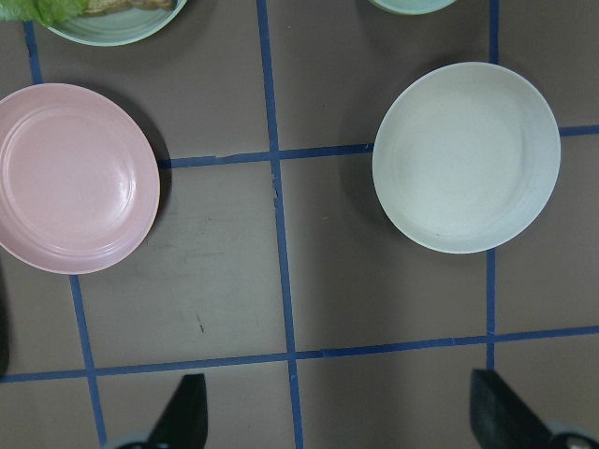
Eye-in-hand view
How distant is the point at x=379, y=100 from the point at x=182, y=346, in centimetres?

It comes to 36.2 centimetres.

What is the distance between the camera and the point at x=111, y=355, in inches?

Roughly 20.3 inches.

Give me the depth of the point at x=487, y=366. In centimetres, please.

Close to 53.2 centimetres.

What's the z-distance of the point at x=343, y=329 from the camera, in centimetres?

It's 51.8 centimetres away.

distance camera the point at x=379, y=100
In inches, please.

Approximately 18.5 inches.

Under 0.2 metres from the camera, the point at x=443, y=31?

no

